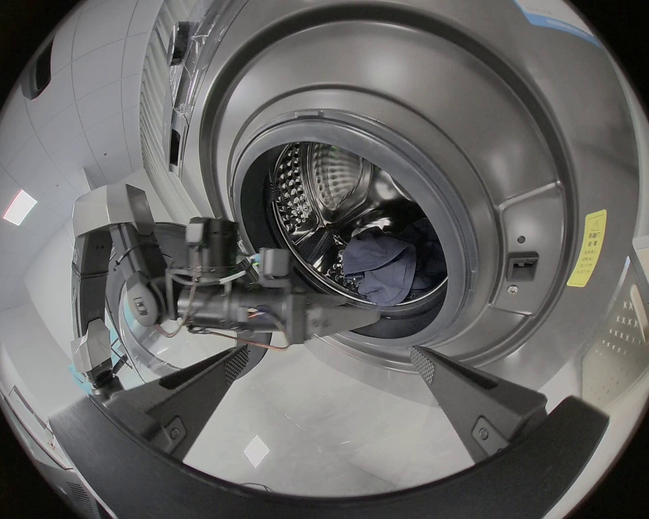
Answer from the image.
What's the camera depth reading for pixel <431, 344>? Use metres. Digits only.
0.185
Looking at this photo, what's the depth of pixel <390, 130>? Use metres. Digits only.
0.084
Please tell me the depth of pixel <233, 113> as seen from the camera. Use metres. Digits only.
0.130
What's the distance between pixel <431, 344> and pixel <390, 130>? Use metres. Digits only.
0.227
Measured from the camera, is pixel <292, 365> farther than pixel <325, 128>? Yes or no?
Yes.
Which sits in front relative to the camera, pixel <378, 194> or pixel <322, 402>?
pixel <378, 194>
